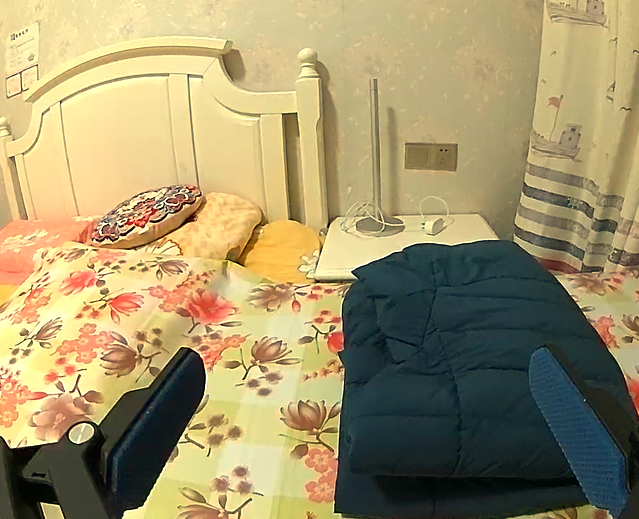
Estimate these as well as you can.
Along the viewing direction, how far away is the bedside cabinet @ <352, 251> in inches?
42.5 in
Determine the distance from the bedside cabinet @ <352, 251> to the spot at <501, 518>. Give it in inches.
34.4 in
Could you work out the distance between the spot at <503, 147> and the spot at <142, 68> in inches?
50.4 in
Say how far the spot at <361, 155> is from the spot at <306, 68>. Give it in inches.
13.3 in
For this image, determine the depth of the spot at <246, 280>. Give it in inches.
25.7 in
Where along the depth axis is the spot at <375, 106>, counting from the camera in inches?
45.6 in
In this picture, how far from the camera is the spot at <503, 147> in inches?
45.4 in
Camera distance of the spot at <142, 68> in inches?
45.1 in
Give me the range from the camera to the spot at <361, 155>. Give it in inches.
48.8 in
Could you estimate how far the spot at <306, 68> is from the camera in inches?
42.9 in
